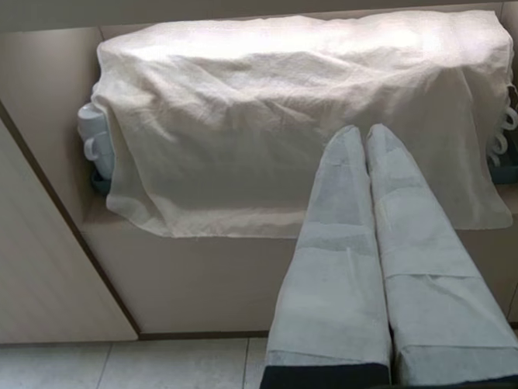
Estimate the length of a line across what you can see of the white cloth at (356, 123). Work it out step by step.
Real span ≈ 67.6 cm
Opposite edges: (111, 134), (504, 117)
Apparent span = √((504 − 111)² + (134 − 117)²) = 393 px
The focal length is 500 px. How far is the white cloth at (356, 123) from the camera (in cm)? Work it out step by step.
Distance from the camera = focal length × real span / apparent span = 500 × 67.6 / 393 = 86.0 cm
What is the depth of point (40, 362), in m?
1.15
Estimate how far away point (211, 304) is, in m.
1.06
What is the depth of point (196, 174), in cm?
90.2
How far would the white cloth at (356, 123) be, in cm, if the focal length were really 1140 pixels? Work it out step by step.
Distance from the camera = focal length × real span / apparent span = 1140 × 67.6 / 393 = 196.1 cm
